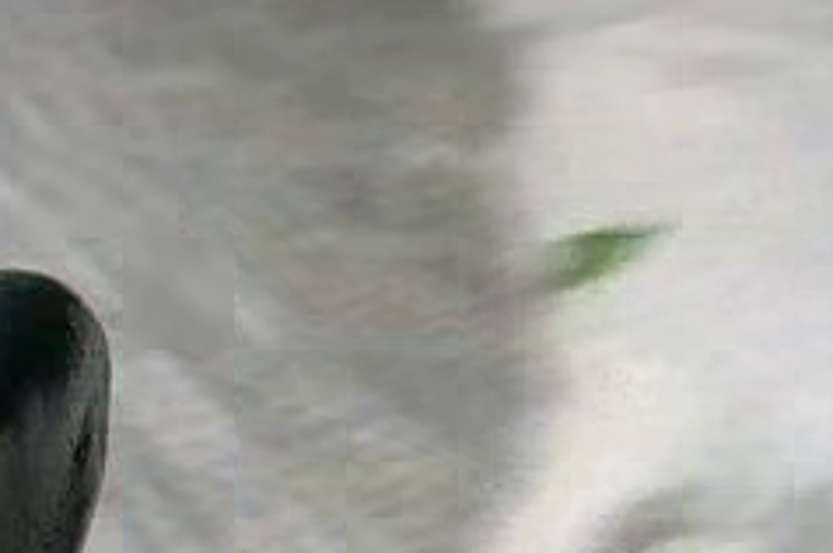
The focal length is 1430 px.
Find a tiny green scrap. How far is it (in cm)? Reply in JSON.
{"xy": [579, 260], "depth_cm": 57.7}
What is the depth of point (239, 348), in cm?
72.3
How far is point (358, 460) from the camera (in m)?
0.652
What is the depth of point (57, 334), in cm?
9.5
